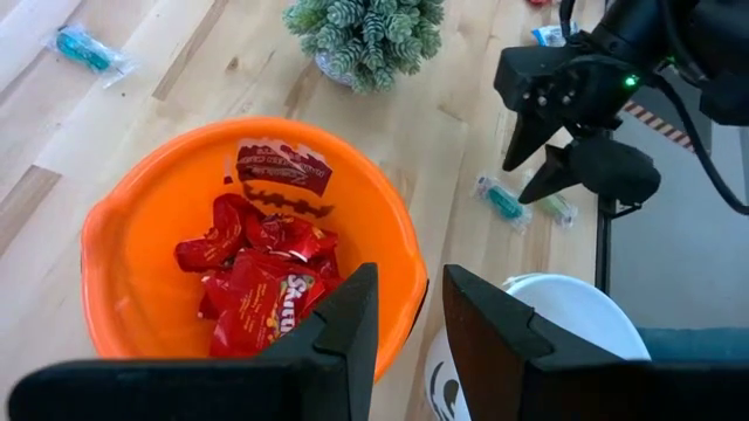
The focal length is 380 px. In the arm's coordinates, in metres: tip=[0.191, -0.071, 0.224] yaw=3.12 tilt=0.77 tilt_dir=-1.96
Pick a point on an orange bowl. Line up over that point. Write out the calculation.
Orange bowl: pixel (142, 296)
Spot straight below the gripper: (298, 330)
Gap right in the image ≈ -0.099 m
Gap up in the image ≈ 0.009 m
Image right, in the arm's axes = (cos(yaw), sin(yaw)) = (cos(3.12), sin(3.12)) = (-1.000, 0.022)
Image up, in the arm's axes = (-sin(yaw), cos(yaw)) = (-0.022, -1.000)
Move = gap right · image right + gap up · image up = -0.099 · (-1.000, 0.022) + 0.009 · (-0.022, -1.000) = (0.099, -0.011) m
Goal = tip + move = (0.191, -0.071) + (0.099, -0.011) = (0.290, -0.082) m
Distance to move = √(0.099² + (-0.011)²) = 0.100 m
Lined up before moving (within 0.02 m)? 0.100 ≥ 0.02, so no
